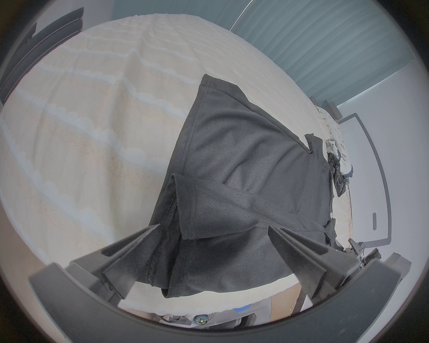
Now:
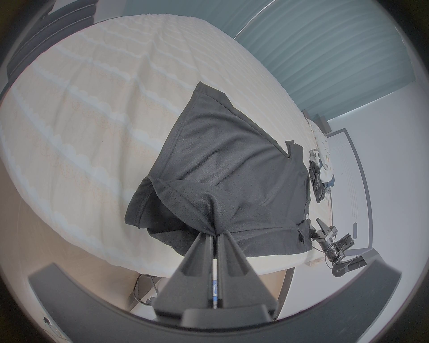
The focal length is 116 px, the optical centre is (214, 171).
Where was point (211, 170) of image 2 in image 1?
[237, 190]
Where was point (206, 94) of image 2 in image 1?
[215, 89]
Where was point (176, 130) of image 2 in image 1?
[183, 142]
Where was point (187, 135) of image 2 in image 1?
[199, 147]
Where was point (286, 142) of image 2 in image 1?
[306, 135]
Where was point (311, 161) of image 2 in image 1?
[329, 152]
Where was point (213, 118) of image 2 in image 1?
[229, 117]
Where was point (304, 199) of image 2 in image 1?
[328, 196]
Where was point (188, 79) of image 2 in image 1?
[190, 73]
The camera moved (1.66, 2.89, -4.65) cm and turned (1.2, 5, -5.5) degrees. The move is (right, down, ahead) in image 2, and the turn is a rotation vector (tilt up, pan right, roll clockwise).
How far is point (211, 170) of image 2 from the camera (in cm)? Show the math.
Match in image 1: (237, 190)
Lens distortion: small
With the camera's turn undone = (237, 190) rotated by (-1.2, -5, 5.5) degrees = (225, 194)
Shift in y = 194 - 170 = 24 px
Pixels from centre = 194 - 171 = 23 px
Depth = (focal length * move down - pixels from centre * move ahead) / shift = (116 * 2.89 - 23 * (-4.65)) / 24 = (335.24 - (-106.95)) / 24 = 442.19 / 24 = 18.4 cm
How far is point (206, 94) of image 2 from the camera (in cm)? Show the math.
Match in image 1: (215, 89)
Lens distortion: too large to triangulate
Estimated depth: about 21.8 cm
